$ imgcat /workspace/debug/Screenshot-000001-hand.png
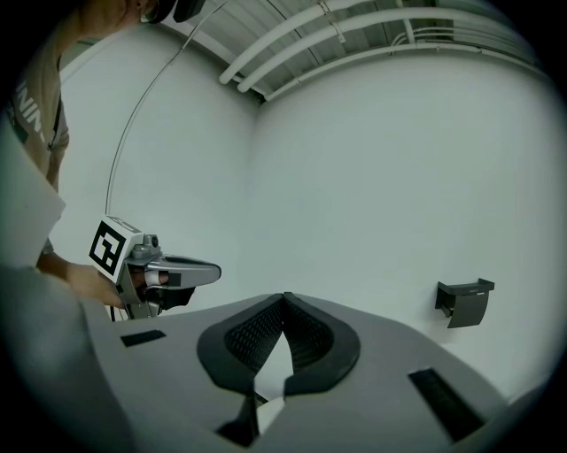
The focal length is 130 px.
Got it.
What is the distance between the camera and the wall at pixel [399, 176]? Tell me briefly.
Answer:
0.405 meters.
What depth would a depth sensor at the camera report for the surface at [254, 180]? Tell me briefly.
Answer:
Roughly 0.911 meters.
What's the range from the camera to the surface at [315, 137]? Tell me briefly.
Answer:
Somewhere near 0.657 meters.
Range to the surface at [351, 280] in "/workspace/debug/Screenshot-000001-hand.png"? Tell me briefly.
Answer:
Depth: 0.467 meters.
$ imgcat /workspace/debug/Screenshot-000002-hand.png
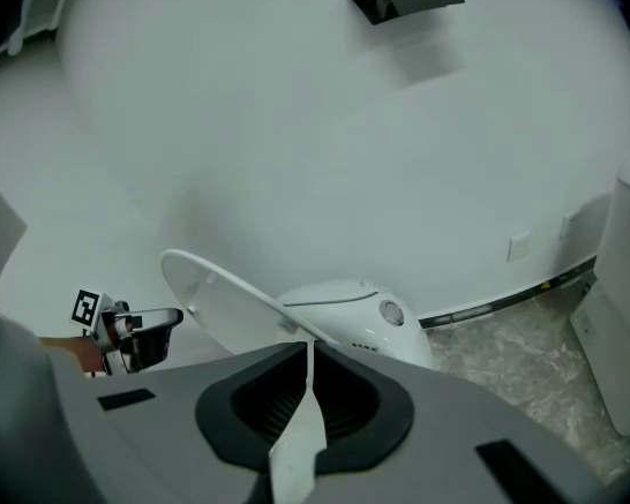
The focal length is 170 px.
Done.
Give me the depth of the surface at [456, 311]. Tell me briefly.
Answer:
Depth: 0.585 meters.
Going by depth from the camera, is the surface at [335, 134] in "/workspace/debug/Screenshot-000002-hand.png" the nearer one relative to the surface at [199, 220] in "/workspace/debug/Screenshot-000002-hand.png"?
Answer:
Yes
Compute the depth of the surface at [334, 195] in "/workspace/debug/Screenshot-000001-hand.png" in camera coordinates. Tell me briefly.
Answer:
Approximately 0.556 meters.
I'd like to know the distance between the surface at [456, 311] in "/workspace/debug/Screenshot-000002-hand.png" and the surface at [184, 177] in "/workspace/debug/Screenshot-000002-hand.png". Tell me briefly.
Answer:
That's roughly 1.115 meters.
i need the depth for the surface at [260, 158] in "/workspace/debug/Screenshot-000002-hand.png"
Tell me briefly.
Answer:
About 0.386 meters.
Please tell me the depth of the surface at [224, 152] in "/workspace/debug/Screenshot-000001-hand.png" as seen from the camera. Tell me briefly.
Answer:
It's 0.750 meters away.
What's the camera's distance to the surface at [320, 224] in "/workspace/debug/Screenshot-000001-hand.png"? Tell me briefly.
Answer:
The camera is 0.577 meters from the surface at [320, 224] in "/workspace/debug/Screenshot-000001-hand.png".
